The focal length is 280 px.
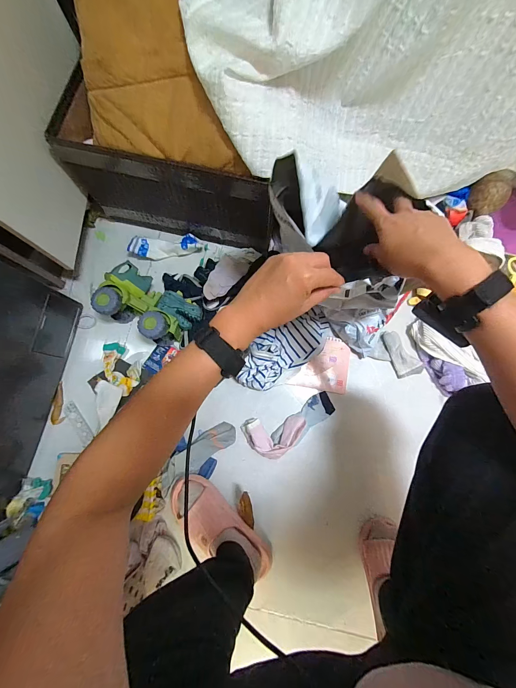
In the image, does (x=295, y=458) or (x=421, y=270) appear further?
(x=295, y=458)

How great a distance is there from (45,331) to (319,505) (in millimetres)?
708

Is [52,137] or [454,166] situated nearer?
[52,137]

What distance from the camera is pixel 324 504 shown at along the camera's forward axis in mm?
621

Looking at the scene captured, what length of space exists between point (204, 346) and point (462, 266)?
0.875 feet

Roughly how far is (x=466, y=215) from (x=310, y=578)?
943mm

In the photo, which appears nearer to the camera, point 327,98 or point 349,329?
point 327,98

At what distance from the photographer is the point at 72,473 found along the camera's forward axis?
25.3cm

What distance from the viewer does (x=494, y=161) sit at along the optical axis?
0.583 meters

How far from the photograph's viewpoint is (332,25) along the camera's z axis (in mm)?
379

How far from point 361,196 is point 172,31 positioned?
1.234 ft

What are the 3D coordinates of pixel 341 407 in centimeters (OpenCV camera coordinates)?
(20.0, 15.1, 66.8)

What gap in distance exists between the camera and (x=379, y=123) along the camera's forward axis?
0.546 meters

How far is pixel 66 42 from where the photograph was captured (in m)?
0.576

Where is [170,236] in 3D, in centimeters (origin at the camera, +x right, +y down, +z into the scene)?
(-23.4, -29.0, 75.1)

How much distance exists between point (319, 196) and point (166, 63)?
321 mm

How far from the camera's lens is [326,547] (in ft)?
1.959

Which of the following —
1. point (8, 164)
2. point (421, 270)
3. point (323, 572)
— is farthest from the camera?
point (323, 572)

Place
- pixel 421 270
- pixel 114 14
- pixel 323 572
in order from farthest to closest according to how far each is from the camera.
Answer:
pixel 323 572 > pixel 114 14 > pixel 421 270

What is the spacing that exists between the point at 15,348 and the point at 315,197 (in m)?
0.614

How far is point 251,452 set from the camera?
0.639m

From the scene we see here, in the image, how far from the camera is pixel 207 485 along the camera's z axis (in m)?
0.621

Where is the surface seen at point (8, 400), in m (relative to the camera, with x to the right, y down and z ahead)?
(-0.500, 0.113, 0.561)
